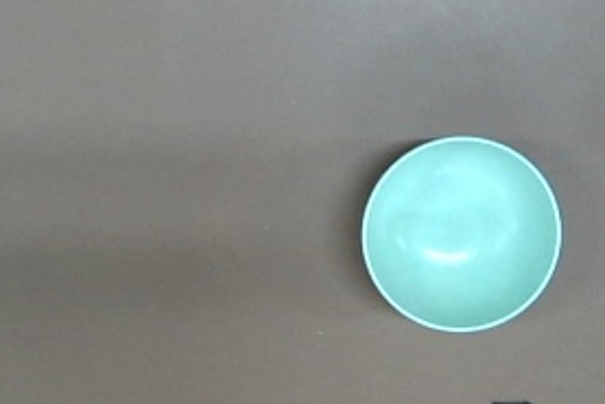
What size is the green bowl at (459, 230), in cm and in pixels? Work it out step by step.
Physical size ≈ 13.5 cm
Edge pixels: (363, 234), (560, 234)
Apparent size = 560 - 363 = 197 px
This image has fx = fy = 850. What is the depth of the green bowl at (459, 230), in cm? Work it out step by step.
Depth = focal length * physical size / apparent size = 850 * 13.5 / 197 = 58.2 cm
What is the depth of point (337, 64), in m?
0.617
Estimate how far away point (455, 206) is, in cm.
61.1
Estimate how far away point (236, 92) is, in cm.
61.8
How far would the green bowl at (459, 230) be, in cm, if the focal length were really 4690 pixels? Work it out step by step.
Depth = focal length * physical size / apparent size = 4690 * 13.5 / 197 = 321.4 cm
